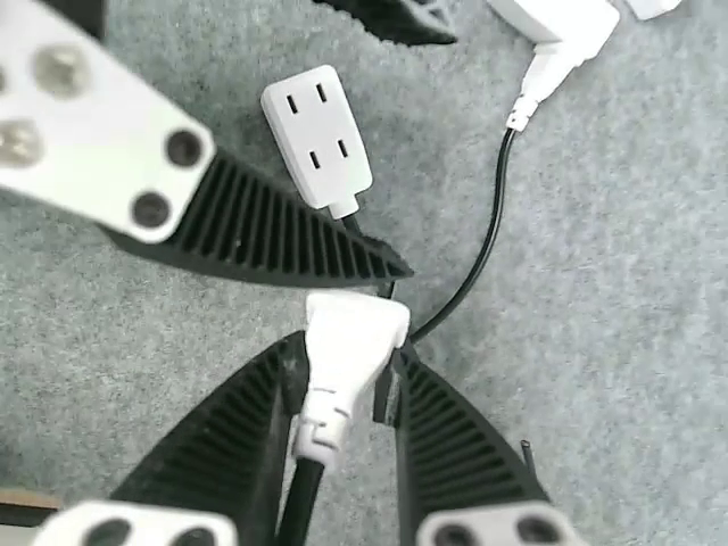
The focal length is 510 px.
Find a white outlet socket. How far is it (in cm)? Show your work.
Pixel: (315, 133)
Edge pixels: (294, 76), (347, 216)
Apparent size = sqrt((347 - 294)**2 + (216 - 76)**2) = 150 px
Physical size ~ 5.7 cm
Depth = focal length * physical size / apparent size = 510 * 5.7 / 150 = 19.4 cm
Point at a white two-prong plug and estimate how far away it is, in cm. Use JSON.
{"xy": [352, 341], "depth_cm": 11.5}
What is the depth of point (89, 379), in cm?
20.9
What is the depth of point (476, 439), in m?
0.093
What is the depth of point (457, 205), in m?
0.240
